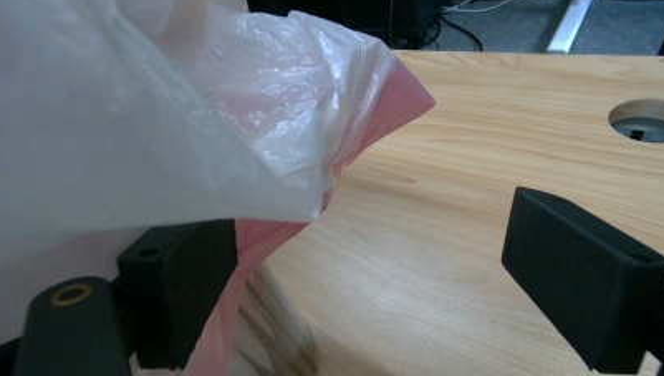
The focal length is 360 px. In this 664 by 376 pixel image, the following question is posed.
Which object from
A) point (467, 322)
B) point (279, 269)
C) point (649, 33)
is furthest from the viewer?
point (649, 33)

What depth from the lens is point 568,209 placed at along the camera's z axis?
82 millimetres

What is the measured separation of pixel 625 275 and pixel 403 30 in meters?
1.61

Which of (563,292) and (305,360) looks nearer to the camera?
(563,292)

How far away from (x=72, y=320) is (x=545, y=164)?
0.28 metres

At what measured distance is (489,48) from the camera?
4.766 ft

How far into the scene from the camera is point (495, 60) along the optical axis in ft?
1.18

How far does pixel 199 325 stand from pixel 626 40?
65.90 inches

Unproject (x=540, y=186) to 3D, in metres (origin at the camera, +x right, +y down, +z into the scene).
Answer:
(0.145, -0.001, 0.248)

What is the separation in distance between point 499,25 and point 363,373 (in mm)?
1724

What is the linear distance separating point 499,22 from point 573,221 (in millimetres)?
1798

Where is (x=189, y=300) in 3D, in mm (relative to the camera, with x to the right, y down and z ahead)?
(-29, 23, 73)

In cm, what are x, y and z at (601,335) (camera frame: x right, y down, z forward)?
(5.1, 2.8, 6.7)

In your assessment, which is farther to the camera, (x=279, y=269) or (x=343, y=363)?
(x=279, y=269)

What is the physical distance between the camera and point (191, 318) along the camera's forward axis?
0.07 metres

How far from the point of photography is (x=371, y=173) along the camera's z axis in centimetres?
30.4

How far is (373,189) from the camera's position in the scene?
0.954 feet

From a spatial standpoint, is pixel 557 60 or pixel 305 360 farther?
pixel 557 60

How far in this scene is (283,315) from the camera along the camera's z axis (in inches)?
8.74

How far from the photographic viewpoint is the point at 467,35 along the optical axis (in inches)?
61.66

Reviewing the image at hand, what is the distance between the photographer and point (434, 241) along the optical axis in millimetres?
243

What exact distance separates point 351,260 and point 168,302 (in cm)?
19.3

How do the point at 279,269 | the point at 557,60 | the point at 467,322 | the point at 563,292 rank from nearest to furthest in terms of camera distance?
1. the point at 563,292
2. the point at 467,322
3. the point at 279,269
4. the point at 557,60
